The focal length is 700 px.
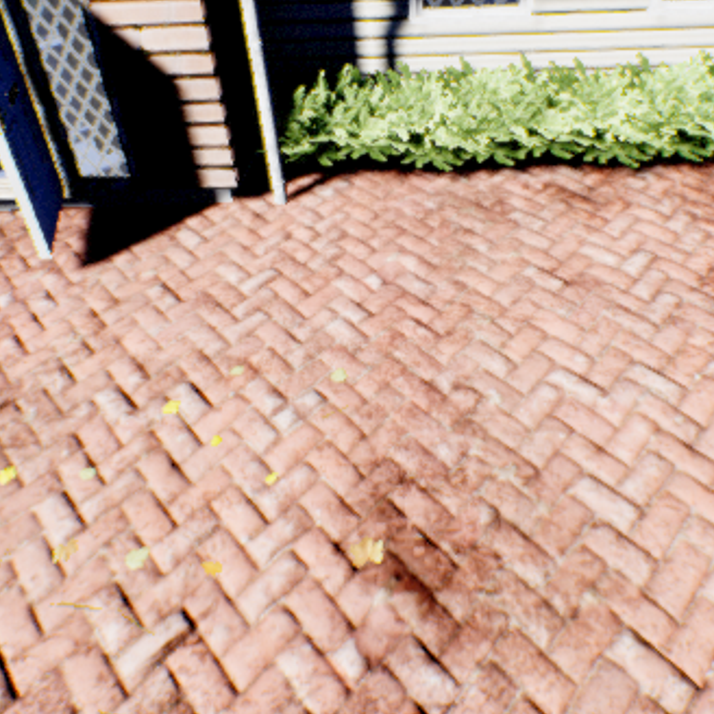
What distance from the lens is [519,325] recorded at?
14.3 feet

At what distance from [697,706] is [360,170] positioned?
4587mm

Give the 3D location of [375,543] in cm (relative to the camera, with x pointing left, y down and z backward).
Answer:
(-10, 82, -339)

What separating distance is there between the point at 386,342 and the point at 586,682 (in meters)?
2.12

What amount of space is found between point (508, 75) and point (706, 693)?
433 cm

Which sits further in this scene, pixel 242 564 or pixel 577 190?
pixel 577 190

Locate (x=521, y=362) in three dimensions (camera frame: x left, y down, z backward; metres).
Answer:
(-0.98, 0.01, -4.13)

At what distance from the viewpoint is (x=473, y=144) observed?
5.64m

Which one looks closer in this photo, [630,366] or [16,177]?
[630,366]

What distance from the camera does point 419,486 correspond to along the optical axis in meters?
3.59

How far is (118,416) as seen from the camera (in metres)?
4.17

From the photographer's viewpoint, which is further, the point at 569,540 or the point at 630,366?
the point at 630,366

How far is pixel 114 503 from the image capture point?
12.2 feet

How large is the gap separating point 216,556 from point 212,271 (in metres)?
2.33

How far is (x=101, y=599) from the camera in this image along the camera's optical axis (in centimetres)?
336

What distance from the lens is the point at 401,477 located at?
3641 mm

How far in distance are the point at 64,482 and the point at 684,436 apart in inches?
127

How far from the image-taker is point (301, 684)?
300cm

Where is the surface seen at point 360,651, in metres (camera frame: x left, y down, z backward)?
(-0.02, 1.15, -3.06)

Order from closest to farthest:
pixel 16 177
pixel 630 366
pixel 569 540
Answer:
1. pixel 569 540
2. pixel 630 366
3. pixel 16 177

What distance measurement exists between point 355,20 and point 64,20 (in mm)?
2344

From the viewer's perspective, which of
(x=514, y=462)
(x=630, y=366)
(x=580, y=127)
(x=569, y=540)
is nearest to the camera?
(x=569, y=540)

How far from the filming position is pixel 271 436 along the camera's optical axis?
3933mm
